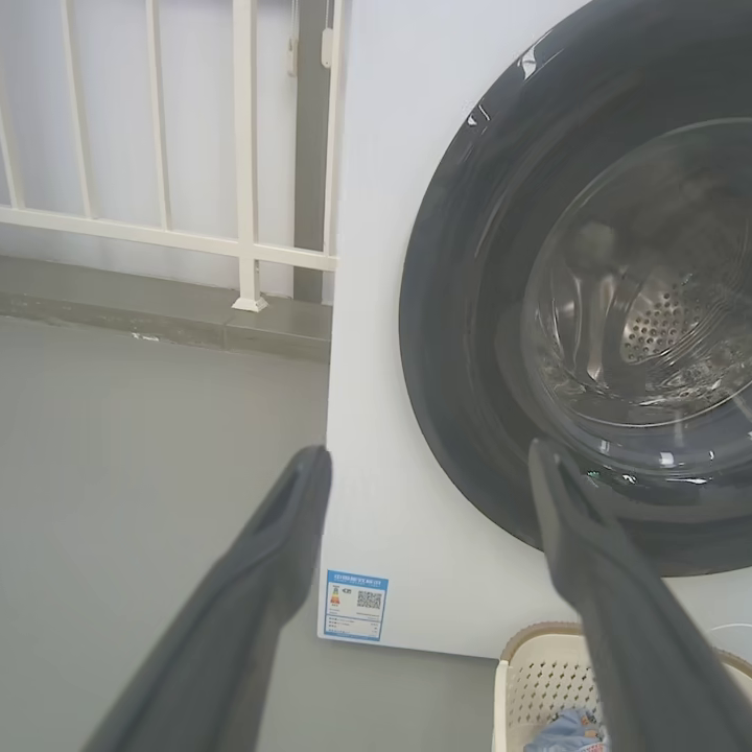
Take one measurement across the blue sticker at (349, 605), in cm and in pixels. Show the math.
True size ≈ 6.4 cm
Opposite edges: (325, 602), (384, 611)
Apparent size = √((384 − 325)² + (611 − 602)²) = 60 px
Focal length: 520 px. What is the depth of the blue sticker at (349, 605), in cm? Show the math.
Depth = focal length × true size / apparent size = 520 × 6.4 / 60 = 55.5 cm
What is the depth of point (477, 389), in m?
0.409
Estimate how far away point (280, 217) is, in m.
1.077
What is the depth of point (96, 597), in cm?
58.9
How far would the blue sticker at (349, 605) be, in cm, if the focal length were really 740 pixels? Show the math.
Depth = focal length × true size / apparent size = 740 × 6.4 / 60 = 78.9 cm
